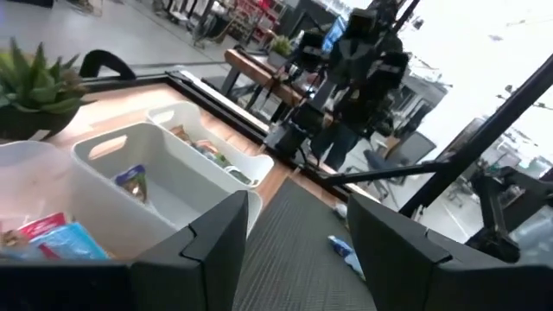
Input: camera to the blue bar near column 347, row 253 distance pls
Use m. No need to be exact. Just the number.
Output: 0.53
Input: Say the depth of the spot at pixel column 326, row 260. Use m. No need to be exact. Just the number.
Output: 0.49
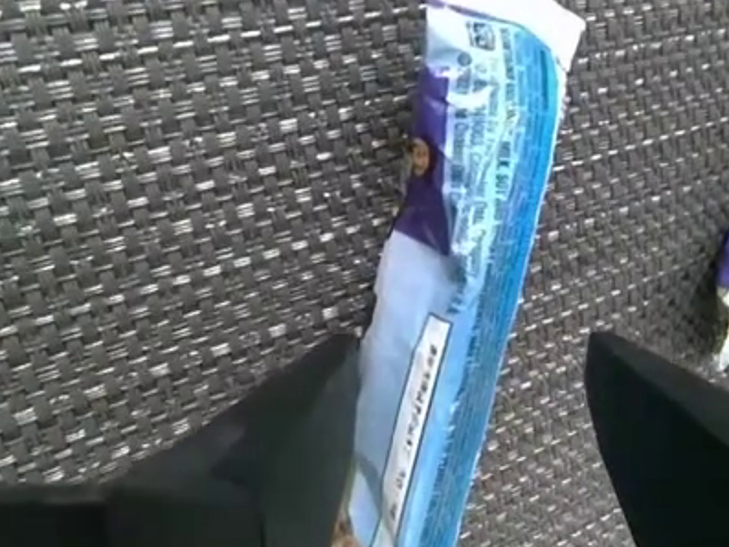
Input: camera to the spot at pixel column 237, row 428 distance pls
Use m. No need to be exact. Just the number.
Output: 0.07
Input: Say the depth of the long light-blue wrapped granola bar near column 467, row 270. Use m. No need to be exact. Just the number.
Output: 0.10
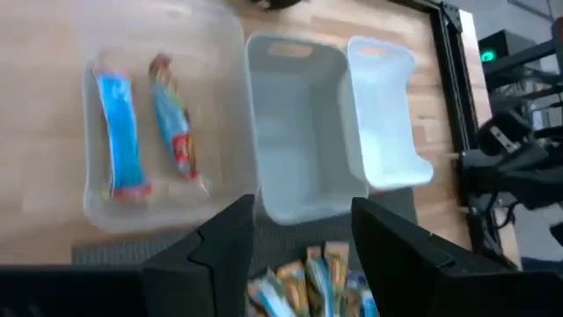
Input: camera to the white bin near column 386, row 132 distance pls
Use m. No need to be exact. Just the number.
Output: 0.46
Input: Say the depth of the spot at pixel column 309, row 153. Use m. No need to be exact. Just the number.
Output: 0.40
